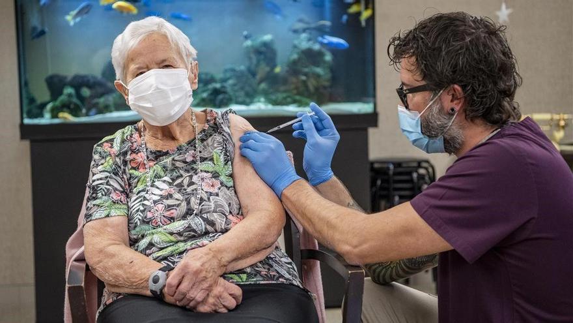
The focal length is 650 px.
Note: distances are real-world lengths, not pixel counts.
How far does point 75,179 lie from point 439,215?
2.39 meters

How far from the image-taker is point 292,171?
1898mm

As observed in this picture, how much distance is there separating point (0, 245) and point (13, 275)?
0.21 metres

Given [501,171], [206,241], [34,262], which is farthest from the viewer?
[34,262]

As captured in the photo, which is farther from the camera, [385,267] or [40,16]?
[40,16]

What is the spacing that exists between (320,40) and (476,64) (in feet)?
7.27

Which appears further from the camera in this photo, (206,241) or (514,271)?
(206,241)

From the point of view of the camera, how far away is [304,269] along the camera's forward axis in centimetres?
216

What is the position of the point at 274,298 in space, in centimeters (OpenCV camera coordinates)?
(-3, 36, 173)

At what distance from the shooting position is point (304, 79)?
3.77 metres

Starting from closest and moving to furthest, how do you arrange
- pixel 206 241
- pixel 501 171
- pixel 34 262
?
1. pixel 501 171
2. pixel 206 241
3. pixel 34 262

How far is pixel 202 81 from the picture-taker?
3775 millimetres

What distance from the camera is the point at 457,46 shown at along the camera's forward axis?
1581 millimetres

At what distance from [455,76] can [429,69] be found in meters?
0.07

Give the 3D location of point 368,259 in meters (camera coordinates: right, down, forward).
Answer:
(0.20, 0.24, 1.61)

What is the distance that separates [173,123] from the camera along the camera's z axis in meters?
2.00

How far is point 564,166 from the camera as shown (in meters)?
1.49

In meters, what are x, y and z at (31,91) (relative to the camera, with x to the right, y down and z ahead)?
(-1.36, -0.37, 3.50)

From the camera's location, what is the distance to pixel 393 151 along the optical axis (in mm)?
4566

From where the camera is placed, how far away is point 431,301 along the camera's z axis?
6.42 ft

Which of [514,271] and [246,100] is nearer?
[514,271]

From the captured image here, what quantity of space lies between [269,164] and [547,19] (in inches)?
137

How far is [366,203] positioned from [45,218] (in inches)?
66.4
